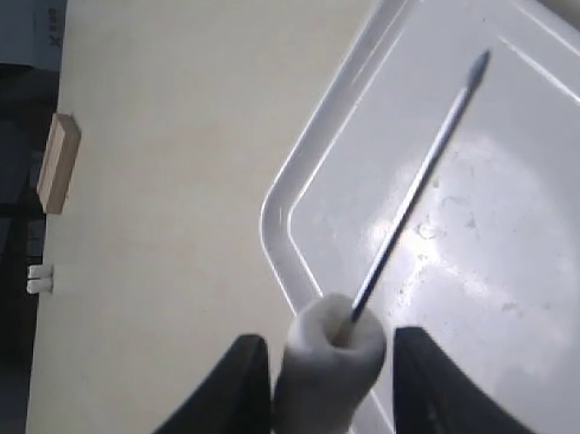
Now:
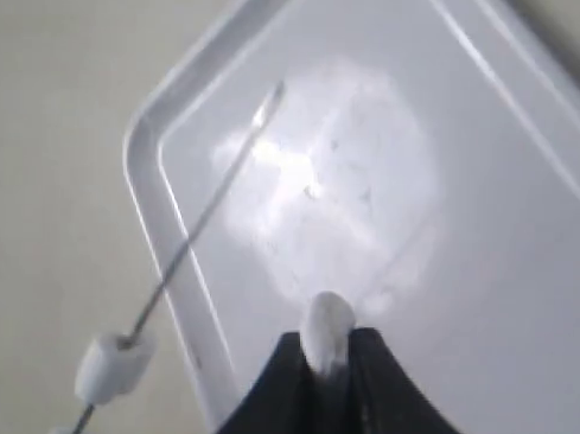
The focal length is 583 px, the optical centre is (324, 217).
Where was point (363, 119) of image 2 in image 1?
[457, 155]
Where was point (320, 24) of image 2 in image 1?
[407, 85]
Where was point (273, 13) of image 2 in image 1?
[365, 87]
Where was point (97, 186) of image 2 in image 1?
[241, 267]
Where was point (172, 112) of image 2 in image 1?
[294, 188]
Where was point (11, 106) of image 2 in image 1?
[166, 216]
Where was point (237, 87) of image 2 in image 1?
[345, 155]
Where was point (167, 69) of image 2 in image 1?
[286, 155]
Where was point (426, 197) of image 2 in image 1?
[527, 211]
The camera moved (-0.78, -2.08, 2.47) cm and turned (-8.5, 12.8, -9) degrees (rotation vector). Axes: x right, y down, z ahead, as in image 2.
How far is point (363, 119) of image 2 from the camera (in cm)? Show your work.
In image 1: (457, 155)
Lens distortion: small
Without the rotation = (457, 155) rotated by (8.5, -12.8, 9) degrees = (341, 80)
Disparity in y = 80 - 119 = -39 px
Pixels from centre = 80 - 217 = -137 px
Depth = (focal length * move down - pixels from centre * move ahead) / disparity = (583 * (-2.08) - (-137) * 2.47) / (-39) = (-1212.64 - (-338.39)) / (-39) = -874.25 / (-39) = 22.4 cm
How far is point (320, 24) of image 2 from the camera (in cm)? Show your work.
In image 1: (407, 85)
Lens distortion: small
Without the rotation = (407, 85) rotated by (8.5, -12.8, 9) degrees = (304, -3)
Disparity in y = -3 - 24 = -27 px
Pixels from centre = -3 - 217 = -220 px
Depth = (focal length * move down - pixels from centre * move ahead) / disparity = (583 * (-2.08) - (-220) * 2.47) / (-27) = (-1212.64 - (-543.4)) / (-27) = -669.24 / (-27) = 24.8 cm
